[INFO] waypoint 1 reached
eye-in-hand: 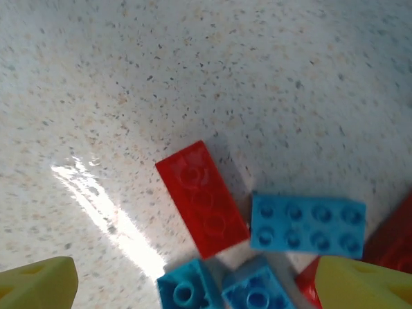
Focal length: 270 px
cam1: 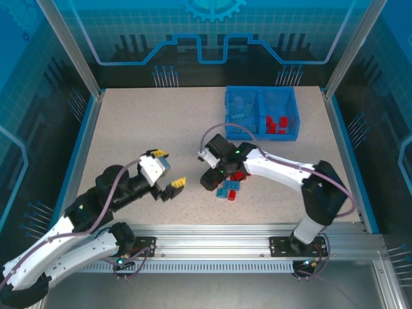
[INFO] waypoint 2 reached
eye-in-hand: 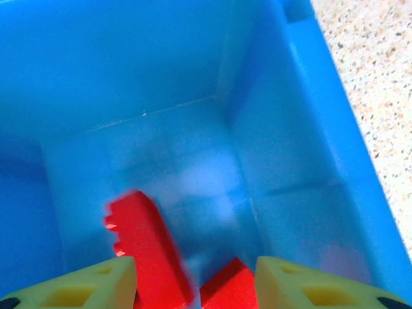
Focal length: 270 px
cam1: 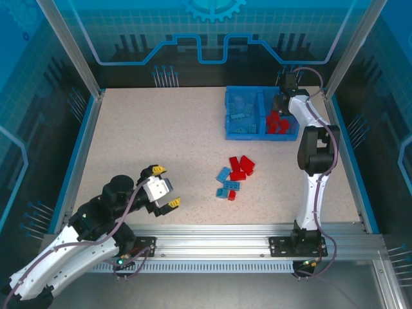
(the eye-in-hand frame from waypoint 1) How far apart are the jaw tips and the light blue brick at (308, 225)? 0.090 m
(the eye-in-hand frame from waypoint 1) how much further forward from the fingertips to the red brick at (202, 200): 0.067 m
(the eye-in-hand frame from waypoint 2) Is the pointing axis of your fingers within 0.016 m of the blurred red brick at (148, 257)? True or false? false
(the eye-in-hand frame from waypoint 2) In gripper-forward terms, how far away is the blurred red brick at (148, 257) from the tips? 0.033 m
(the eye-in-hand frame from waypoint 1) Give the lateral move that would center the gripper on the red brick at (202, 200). 0.005 m to the right
